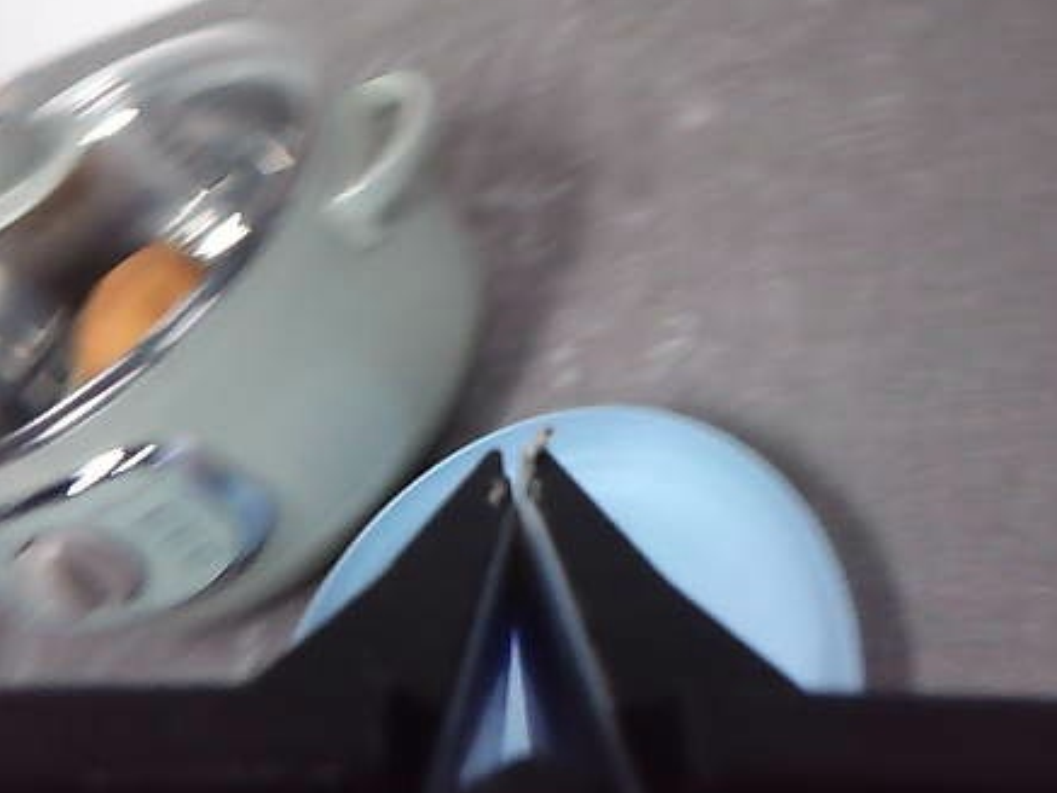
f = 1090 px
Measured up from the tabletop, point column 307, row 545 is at 4 centimetres.
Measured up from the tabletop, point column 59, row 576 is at 9 centimetres.
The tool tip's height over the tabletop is 21 centimetres.
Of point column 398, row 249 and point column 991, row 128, point column 991, row 128 is lower.
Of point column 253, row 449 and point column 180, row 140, point column 253, row 449 is lower.
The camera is 31 centimetres above the tabletop.
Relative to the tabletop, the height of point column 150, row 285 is 10 centimetres.
